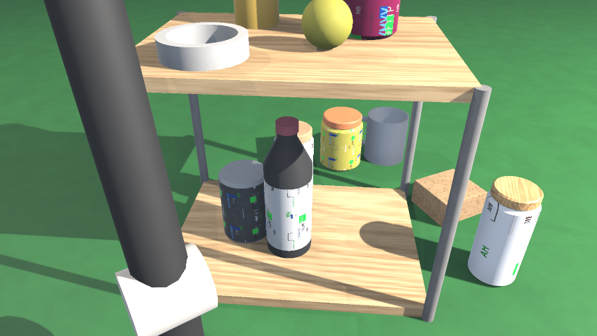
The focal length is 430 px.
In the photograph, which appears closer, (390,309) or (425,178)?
(390,309)

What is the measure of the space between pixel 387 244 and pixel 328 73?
0.330 metres

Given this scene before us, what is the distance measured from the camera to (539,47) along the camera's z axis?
1.558 m

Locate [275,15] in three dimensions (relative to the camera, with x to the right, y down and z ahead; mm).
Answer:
(-30, -201, 568)

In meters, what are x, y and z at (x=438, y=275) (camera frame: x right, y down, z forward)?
(0.165, 0.127, 0.510)

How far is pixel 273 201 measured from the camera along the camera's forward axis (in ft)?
1.911

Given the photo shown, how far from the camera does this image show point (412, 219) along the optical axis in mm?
732

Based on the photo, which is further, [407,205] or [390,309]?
[407,205]

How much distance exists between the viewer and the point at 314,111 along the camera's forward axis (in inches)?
43.23

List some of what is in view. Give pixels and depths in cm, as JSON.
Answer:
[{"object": "box", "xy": [438, 193], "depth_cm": 71.6}, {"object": "bottle", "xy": [288, 192], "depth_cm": 56.7}, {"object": "can", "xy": [243, 201], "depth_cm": 61.0}, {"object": "jar", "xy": [504, 229], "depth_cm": 55.0}]

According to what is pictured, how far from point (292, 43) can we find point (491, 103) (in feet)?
2.666

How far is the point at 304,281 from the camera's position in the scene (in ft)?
1.949

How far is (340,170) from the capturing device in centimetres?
85.0

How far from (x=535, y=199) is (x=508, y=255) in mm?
87

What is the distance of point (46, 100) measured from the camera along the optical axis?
115.6 cm

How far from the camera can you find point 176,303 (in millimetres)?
348

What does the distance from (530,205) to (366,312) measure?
0.246 m

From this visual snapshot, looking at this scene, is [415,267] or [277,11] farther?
[415,267]
